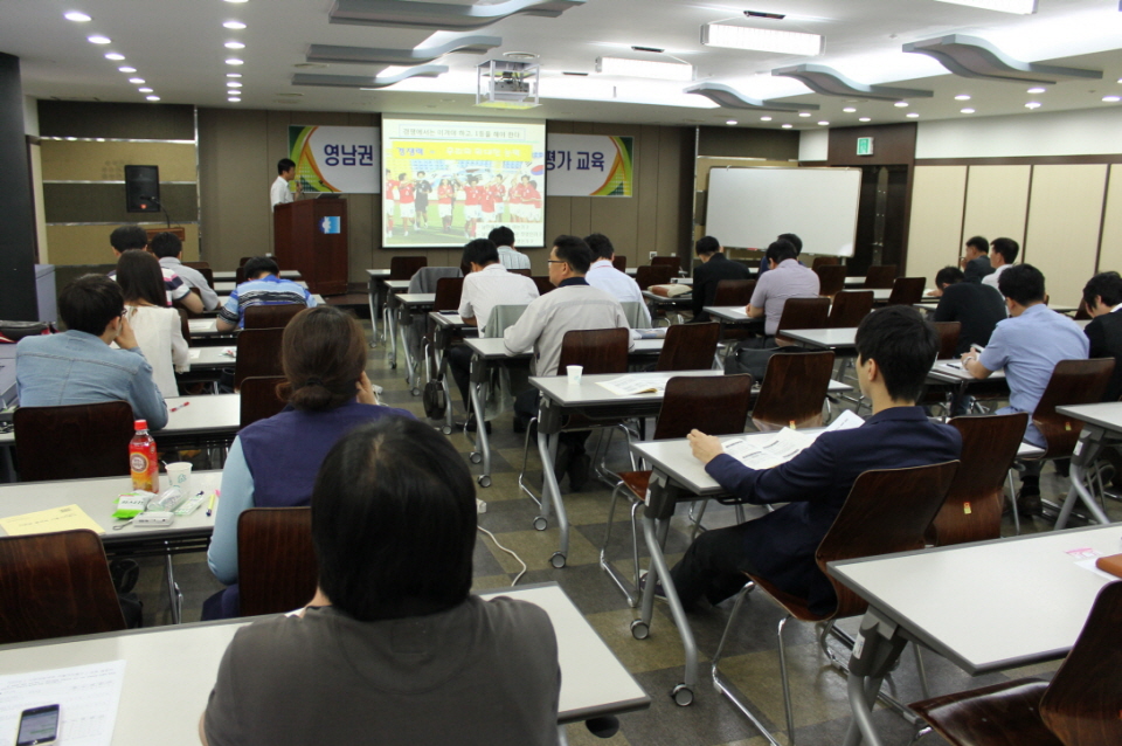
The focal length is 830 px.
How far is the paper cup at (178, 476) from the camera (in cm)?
250.4
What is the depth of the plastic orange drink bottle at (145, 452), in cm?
246.5
